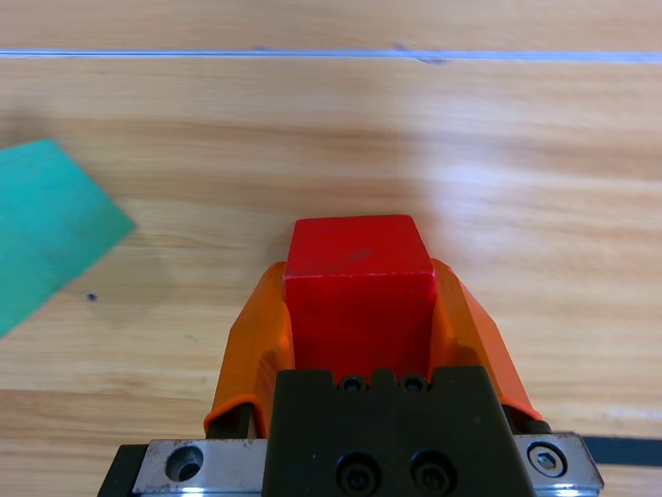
The depth of point (318, 24) is 11.6 cm.
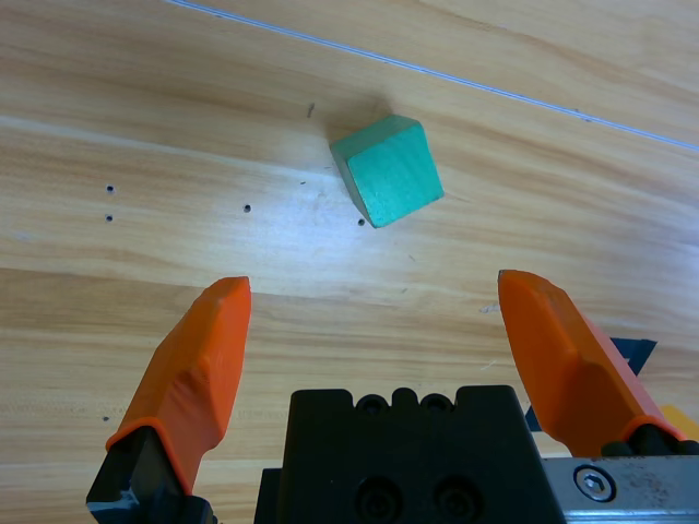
The depth of point (497, 337) is 32.4 cm.
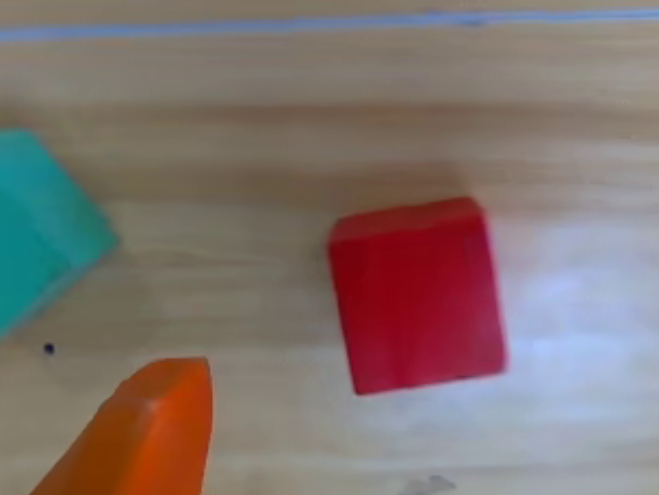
The depth of the red cube located at (412, 296) is 21.0 cm.
